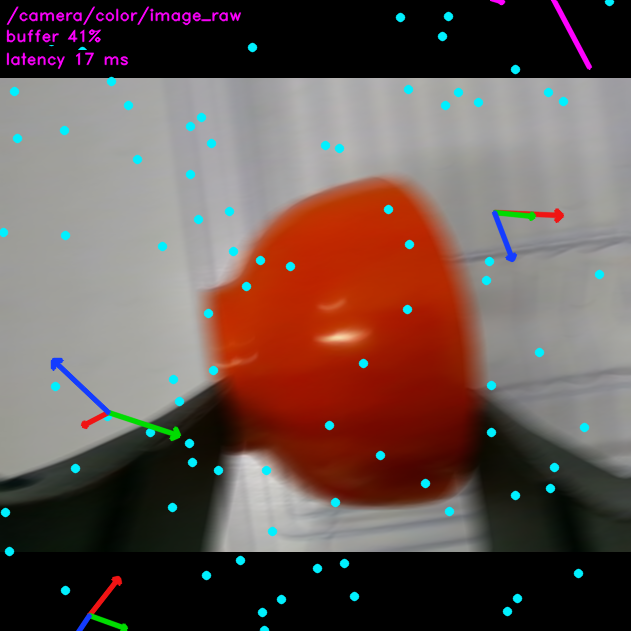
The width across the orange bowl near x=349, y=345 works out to 7 cm.
